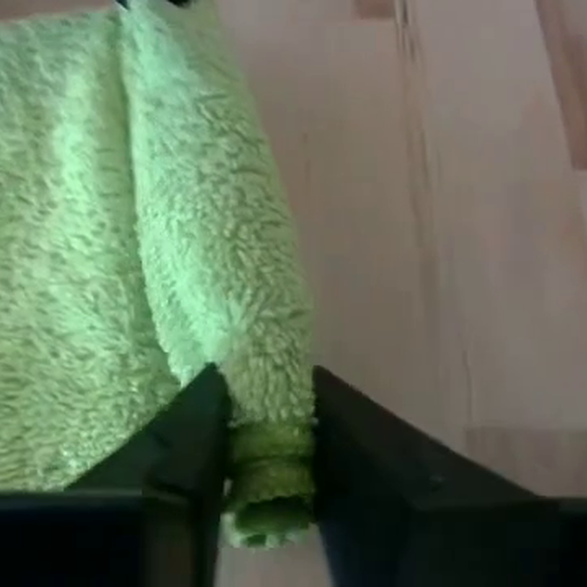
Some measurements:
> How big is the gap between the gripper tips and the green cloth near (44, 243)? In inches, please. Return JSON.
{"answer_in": 2.8}
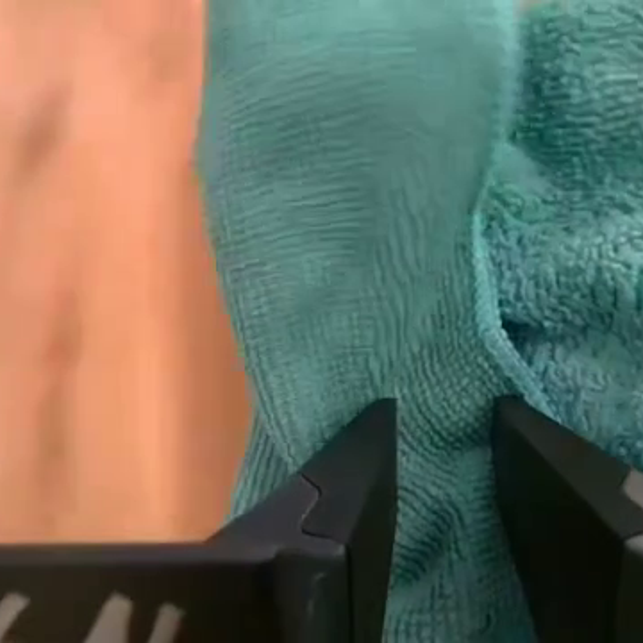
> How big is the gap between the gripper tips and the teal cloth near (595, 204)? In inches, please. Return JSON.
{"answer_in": 2.0}
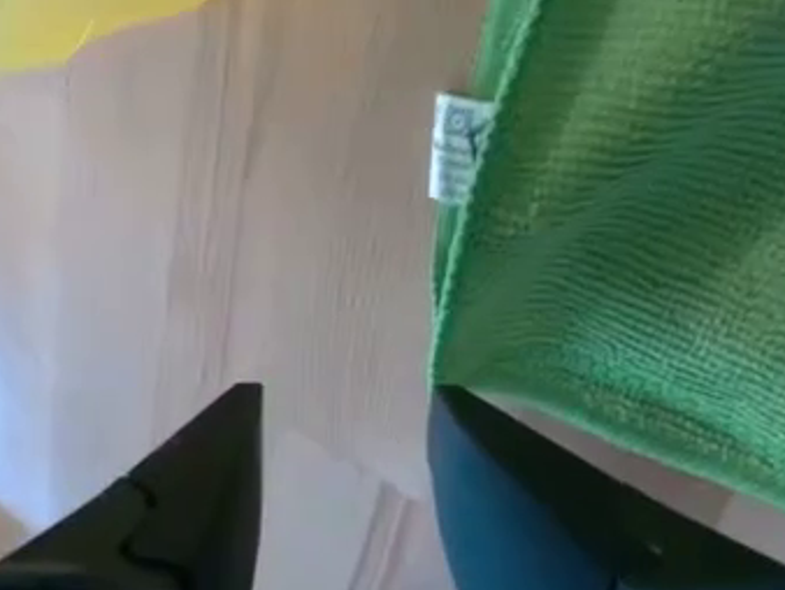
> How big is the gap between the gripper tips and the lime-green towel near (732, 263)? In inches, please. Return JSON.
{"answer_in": 2.7}
